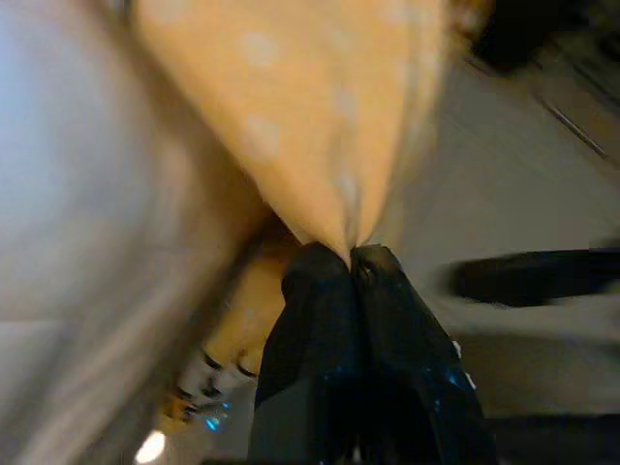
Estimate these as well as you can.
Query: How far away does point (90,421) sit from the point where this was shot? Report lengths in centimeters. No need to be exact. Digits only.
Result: 16
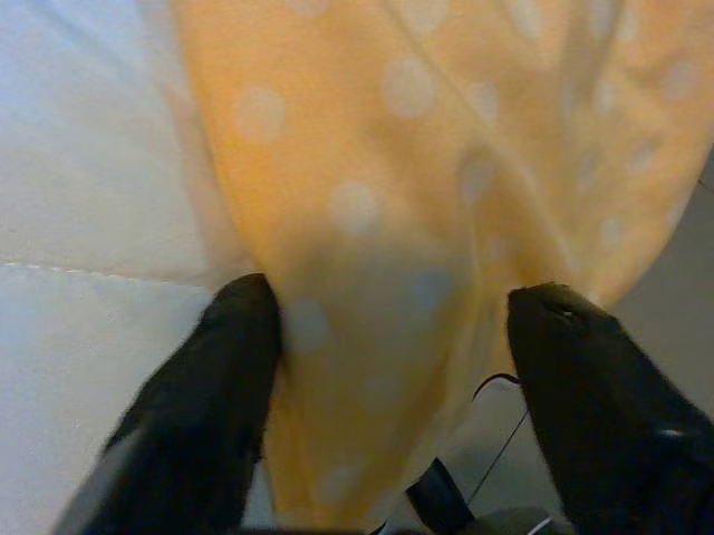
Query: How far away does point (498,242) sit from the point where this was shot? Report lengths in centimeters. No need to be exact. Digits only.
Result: 11
